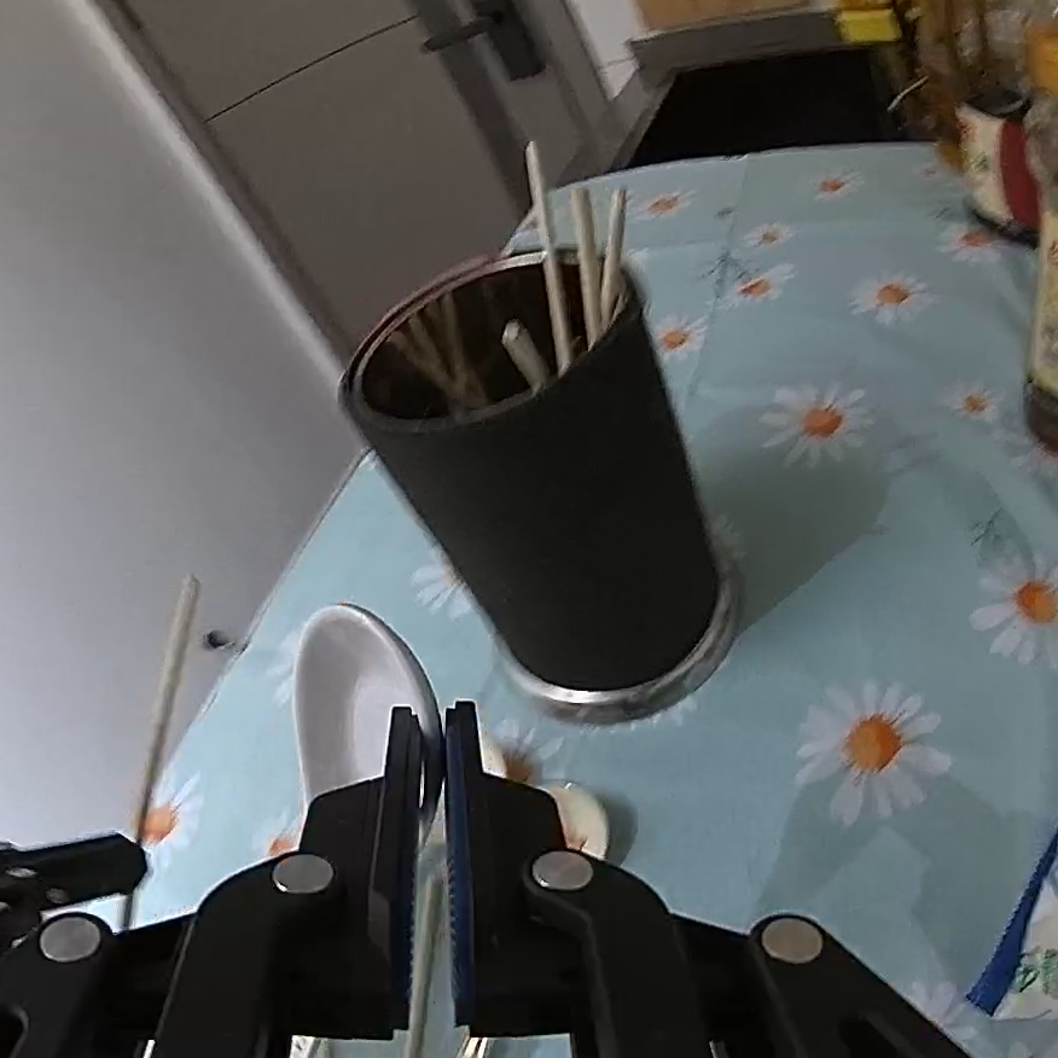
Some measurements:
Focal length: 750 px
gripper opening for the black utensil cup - 9.3 centimetres
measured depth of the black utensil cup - 22.8 centimetres
